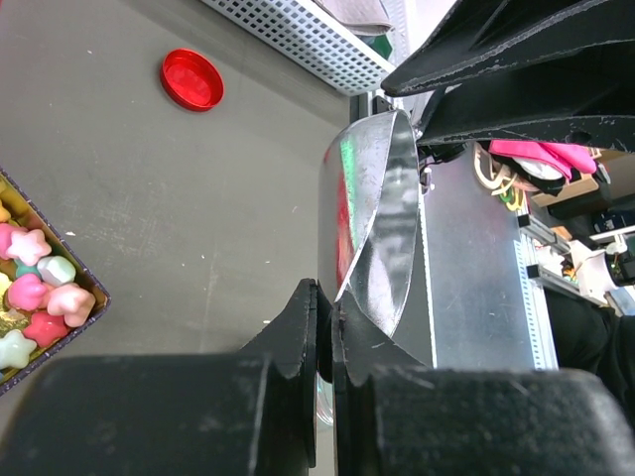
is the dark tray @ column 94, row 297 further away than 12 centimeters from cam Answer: yes
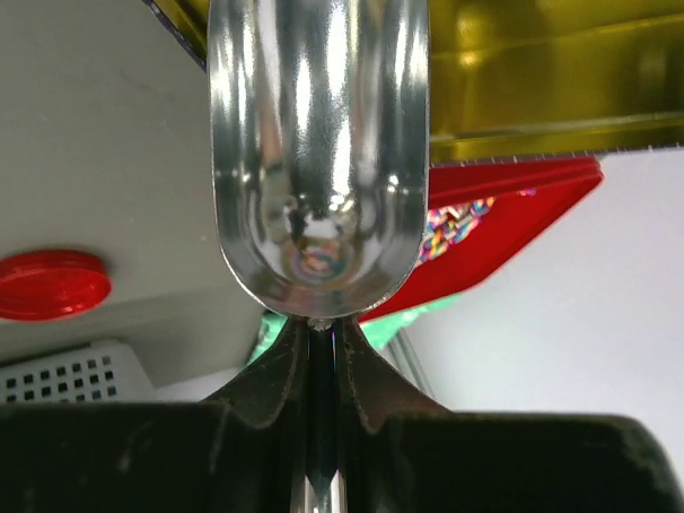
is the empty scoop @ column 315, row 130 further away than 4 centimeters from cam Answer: yes
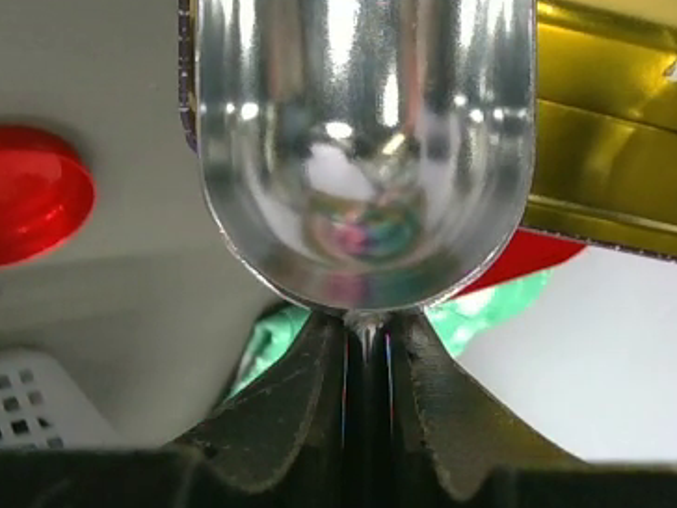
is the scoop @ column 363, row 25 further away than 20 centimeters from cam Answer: no
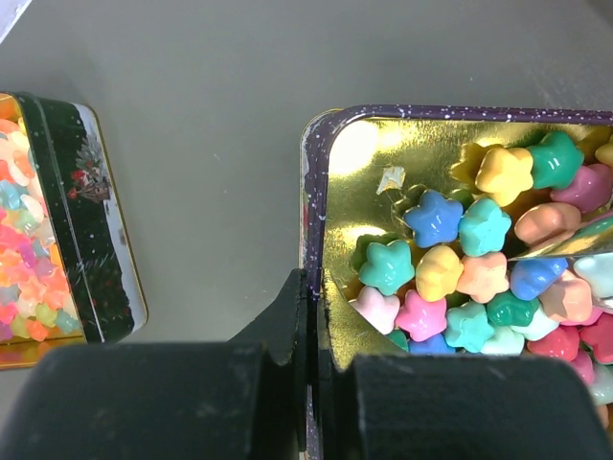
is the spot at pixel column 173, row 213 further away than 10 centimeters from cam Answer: yes
